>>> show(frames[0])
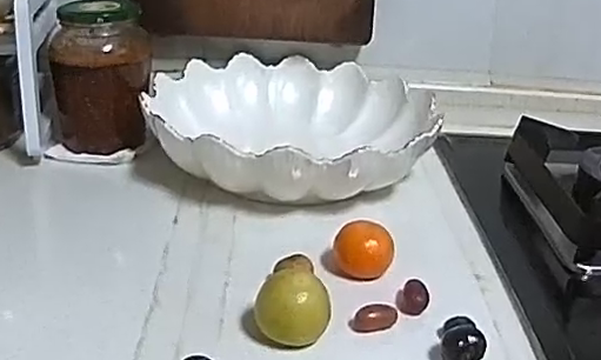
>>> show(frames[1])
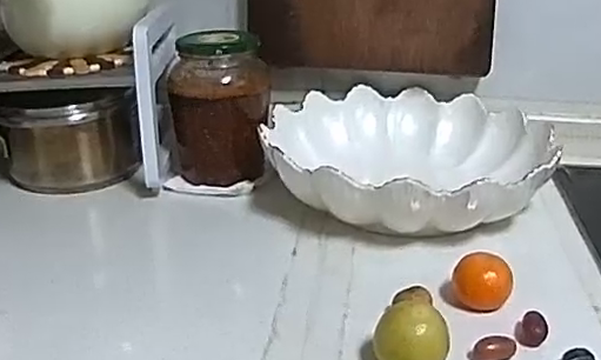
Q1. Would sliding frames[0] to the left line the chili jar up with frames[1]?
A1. no

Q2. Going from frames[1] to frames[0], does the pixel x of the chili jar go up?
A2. no

